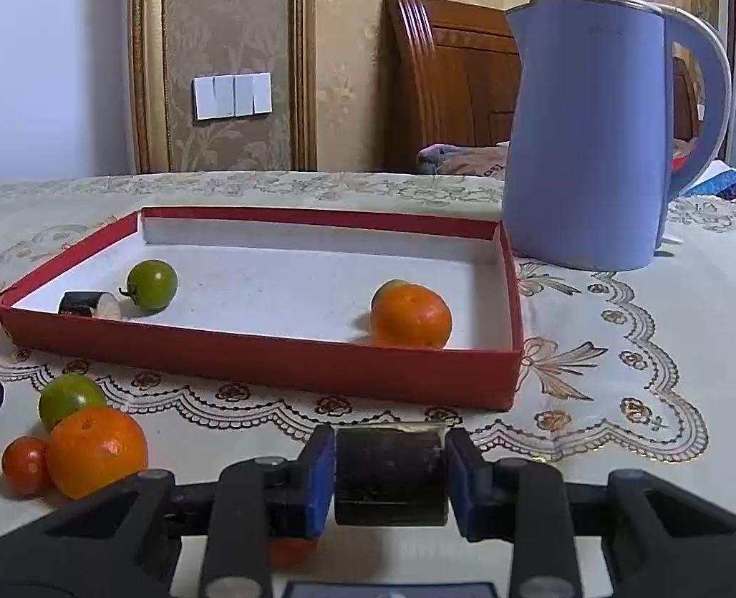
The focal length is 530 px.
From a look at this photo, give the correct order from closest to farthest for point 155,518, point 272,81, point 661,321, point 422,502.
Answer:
point 155,518 < point 422,502 < point 661,321 < point 272,81

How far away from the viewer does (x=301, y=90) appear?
1.135m

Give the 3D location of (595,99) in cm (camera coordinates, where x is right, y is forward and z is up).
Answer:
(17.9, 37.6, 16.0)

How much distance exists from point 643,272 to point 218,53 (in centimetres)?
94.4

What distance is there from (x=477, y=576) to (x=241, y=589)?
133mm

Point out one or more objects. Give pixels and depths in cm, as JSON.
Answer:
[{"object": "red tray", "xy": [263, 359], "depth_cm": 25.8}]

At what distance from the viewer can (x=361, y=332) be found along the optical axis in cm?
31.8

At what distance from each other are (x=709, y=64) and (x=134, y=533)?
1.660ft

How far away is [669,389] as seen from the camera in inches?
10.19

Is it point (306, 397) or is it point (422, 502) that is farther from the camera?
point (306, 397)

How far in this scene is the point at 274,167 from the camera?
3.844ft

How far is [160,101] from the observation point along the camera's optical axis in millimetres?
961

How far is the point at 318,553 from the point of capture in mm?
174

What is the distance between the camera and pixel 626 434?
8.92 inches

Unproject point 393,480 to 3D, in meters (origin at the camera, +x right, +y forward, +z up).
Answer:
(0.006, 0.126, -0.045)

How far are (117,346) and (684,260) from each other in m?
0.468

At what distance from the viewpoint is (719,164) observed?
1.630 meters

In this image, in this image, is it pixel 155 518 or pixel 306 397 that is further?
pixel 306 397
